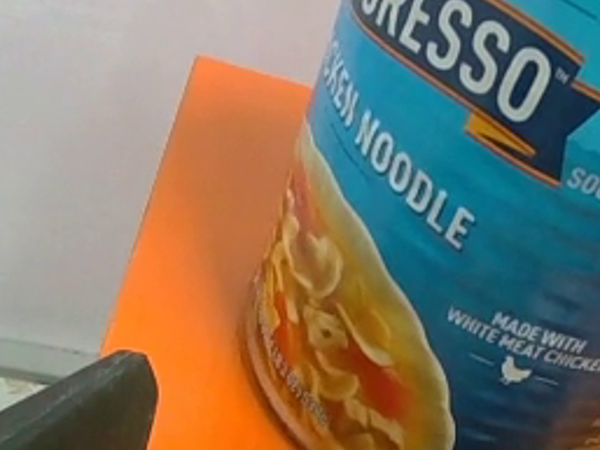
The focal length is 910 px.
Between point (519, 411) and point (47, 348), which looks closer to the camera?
point (519, 411)

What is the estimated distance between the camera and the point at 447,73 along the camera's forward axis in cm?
11.8

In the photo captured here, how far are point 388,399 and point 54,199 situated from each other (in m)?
0.391

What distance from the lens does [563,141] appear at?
11.1 cm

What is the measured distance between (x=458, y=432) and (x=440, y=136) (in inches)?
2.09

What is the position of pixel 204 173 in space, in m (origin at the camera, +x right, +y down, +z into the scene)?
(-0.022, -0.012, 0.218)

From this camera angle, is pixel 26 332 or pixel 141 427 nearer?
pixel 141 427

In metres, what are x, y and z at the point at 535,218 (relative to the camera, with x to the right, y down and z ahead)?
(0.031, -0.001, 0.119)

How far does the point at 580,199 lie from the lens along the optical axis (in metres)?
0.114

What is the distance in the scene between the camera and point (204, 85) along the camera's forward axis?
0.239 m

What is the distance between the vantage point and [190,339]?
7.22 inches

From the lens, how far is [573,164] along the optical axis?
112 millimetres

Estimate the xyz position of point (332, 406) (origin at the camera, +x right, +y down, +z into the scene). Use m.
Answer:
(0.006, 0.032, 0.159)

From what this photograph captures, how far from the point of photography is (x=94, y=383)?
13.5 cm

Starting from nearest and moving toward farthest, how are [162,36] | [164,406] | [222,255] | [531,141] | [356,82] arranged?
1. [531,141]
2. [356,82]
3. [164,406]
4. [222,255]
5. [162,36]

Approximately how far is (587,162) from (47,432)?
0.247ft

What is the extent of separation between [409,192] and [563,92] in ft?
0.097

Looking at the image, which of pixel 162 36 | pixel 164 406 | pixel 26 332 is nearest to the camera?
pixel 164 406

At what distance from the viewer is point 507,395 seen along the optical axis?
139mm

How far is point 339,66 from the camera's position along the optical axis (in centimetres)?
14.2

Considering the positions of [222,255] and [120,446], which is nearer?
[120,446]

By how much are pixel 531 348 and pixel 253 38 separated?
0.325 meters

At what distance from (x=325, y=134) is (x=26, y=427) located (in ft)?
0.208
